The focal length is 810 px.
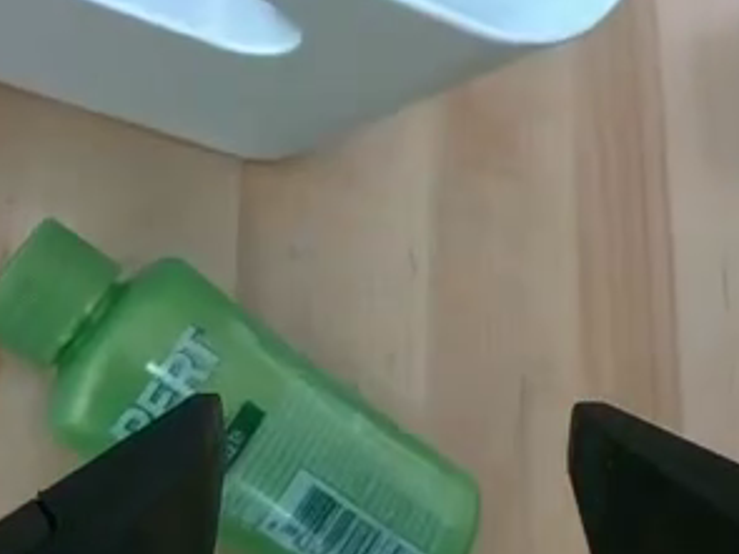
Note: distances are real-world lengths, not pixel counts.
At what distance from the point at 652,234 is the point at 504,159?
0.165 ft

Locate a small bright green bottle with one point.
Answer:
(231, 447)

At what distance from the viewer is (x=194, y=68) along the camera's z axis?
0.126 metres

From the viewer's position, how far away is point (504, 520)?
0.187 meters

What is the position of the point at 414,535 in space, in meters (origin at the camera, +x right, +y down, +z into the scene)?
(0.008, 0.045, 0.142)

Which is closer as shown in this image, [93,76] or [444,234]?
[93,76]

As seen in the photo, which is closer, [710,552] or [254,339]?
[710,552]

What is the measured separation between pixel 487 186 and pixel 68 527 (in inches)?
5.85

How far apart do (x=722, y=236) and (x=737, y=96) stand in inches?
1.78

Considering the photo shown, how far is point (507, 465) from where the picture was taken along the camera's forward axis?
190mm

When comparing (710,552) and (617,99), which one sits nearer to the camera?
(710,552)

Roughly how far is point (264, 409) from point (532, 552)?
0.089 metres

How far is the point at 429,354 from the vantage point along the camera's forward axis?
184 millimetres

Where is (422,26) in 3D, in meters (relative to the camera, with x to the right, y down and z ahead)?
(0.006, -0.031, 0.100)

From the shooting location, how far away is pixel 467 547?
0.149 m

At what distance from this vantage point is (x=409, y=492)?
142 mm

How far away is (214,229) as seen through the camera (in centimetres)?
16.5

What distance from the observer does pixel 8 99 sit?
0.493 feet
